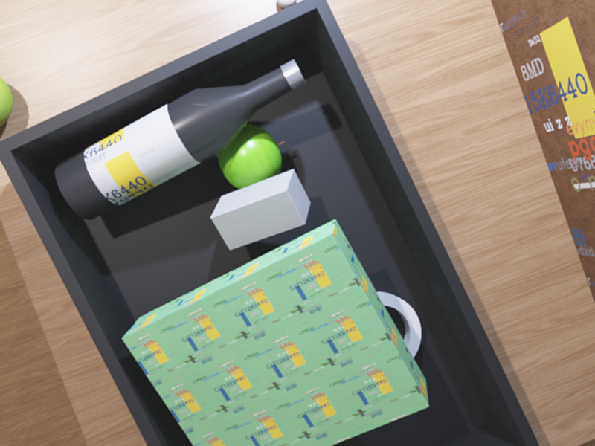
What's the range from the camera to the box at (281, 351) in mm?
Approximately 658 millimetres
Say whether the bottle at (166, 143) is located less than 900 millimetres from the camera that shot this.
Yep
Let me know the depth of the block at (261, 210). Give it in mm.
Approximately 708 millimetres
Need the closer of the spot at (347, 389) and the spot at (3, 291) to the camera.
The spot at (347, 389)
Tell me the distance between the camera and the spot at (512, 213). Give it in mm.
Approximately 854 millimetres
